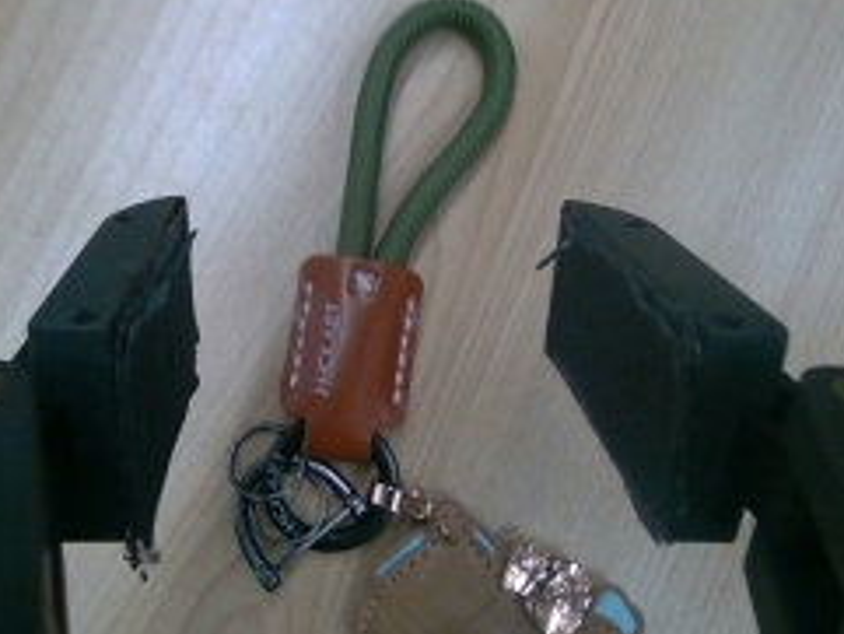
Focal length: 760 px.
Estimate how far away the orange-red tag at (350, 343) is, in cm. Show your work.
Physical size ≈ 4.0 cm
Opposite edges: (335, 456), (362, 262)
Size in the image = sqrt((362 - 335)^2 + (456 - 262)^2) = 196 px
Distance from the camera = focal length * physical size / size in the image = 760 * 4.0 / 196 = 15.5 cm
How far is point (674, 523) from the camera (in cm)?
8.4
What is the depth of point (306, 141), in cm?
17.2
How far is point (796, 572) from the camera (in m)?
0.07
